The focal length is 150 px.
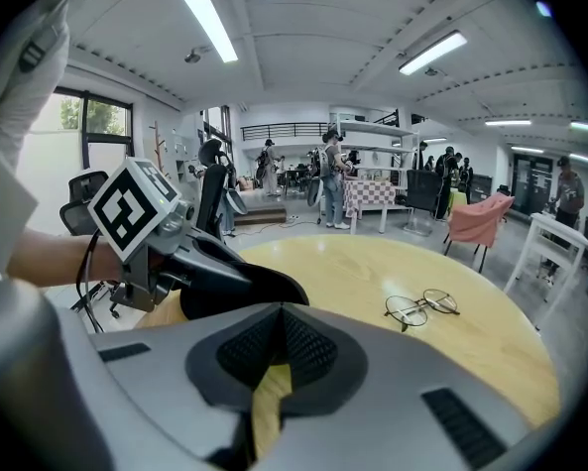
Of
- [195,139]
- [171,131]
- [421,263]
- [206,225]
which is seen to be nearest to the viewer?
[421,263]

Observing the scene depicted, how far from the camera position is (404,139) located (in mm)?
2847

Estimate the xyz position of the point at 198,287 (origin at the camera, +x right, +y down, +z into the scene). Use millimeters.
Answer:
(-90, 50, 124)

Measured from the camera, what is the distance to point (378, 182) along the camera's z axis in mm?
1850

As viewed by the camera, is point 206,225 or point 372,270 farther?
point 206,225

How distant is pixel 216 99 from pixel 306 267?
3984 millimetres

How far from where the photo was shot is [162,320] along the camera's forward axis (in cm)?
15.3

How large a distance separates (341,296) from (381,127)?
3.53 metres

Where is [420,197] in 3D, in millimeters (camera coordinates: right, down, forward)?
(2006, -575, 1954)

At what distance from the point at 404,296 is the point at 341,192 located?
227.7 centimetres

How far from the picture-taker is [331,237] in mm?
380

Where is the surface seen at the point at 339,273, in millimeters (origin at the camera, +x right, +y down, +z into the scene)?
(79, 65, 253)

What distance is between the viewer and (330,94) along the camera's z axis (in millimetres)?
2539

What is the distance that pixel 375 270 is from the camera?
25.1cm

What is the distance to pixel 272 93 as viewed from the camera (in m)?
2.44

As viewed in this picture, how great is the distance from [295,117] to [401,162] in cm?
441.5

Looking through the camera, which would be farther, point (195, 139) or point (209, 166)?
point (195, 139)

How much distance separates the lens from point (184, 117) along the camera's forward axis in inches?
98.02

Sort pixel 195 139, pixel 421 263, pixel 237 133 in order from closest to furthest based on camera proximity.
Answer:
1. pixel 421 263
2. pixel 195 139
3. pixel 237 133

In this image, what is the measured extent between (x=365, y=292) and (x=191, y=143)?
3.67 m

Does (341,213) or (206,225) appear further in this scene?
(341,213)

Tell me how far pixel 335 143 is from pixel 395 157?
174.26 inches

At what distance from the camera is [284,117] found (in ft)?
16.59
